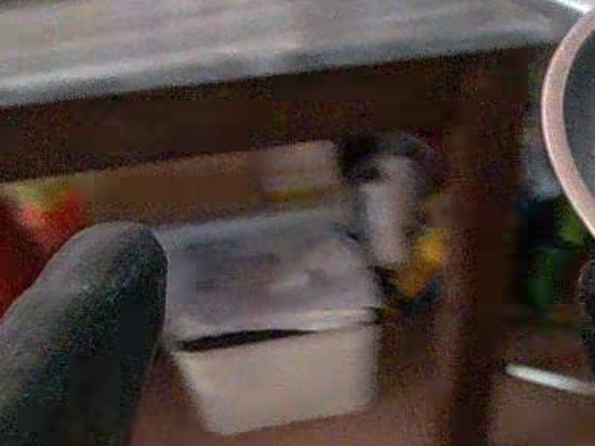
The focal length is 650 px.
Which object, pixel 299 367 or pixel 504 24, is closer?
pixel 504 24

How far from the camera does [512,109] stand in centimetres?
58.4

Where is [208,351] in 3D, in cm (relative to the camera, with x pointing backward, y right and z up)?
(-94.4, -12.9, -18.6)

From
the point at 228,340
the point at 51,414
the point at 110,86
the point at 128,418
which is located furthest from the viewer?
the point at 228,340

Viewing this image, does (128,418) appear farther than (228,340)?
No

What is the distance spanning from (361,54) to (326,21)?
0.275 ft

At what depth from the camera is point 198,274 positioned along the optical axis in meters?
1.03

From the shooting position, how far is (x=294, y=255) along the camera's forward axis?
3.420 feet

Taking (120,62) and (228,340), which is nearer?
(120,62)

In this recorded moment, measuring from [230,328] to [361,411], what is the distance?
31.3cm

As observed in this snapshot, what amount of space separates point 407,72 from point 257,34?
13.3cm

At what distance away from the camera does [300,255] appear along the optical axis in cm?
104.1

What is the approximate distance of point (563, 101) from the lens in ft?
0.56

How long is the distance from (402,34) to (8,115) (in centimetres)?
31.7

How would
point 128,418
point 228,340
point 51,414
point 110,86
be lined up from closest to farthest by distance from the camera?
point 51,414 < point 128,418 < point 110,86 < point 228,340

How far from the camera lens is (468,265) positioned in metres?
0.69

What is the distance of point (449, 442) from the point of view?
2.814ft

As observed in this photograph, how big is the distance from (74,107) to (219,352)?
52.9 centimetres

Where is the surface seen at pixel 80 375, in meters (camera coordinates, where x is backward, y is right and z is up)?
(-0.071, -0.023, -0.017)

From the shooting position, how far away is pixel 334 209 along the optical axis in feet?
3.60

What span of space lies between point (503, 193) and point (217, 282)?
1.659 ft

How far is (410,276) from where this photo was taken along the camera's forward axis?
3.647 feet

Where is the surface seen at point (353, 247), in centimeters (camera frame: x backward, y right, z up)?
(-104.8, 9.1, -4.0)
